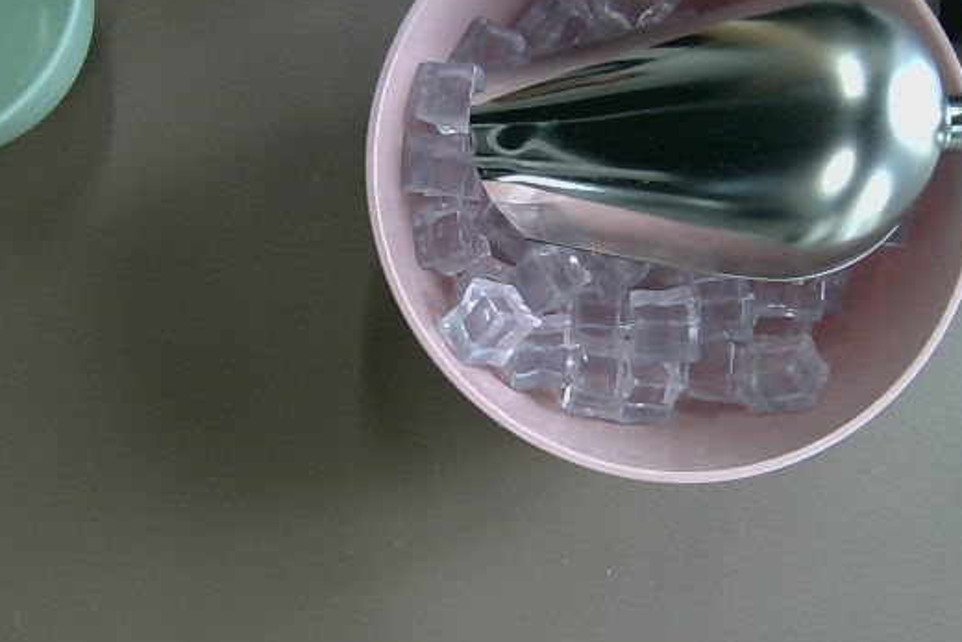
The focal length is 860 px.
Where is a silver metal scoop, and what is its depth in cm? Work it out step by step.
Location: (752, 145)
Opposite edges: (754, 13), (804, 276)
Span in the image = sqrt((804 - 754)^2 + (276 - 13)^2) = 268 px
Actual span ≈ 8.4 cm
Depth = focal length * actual span / span in the image = 860 * 8.4 / 268 = 27.0 cm
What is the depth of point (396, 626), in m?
0.348
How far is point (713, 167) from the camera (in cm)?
26.0
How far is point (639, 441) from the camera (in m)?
0.298
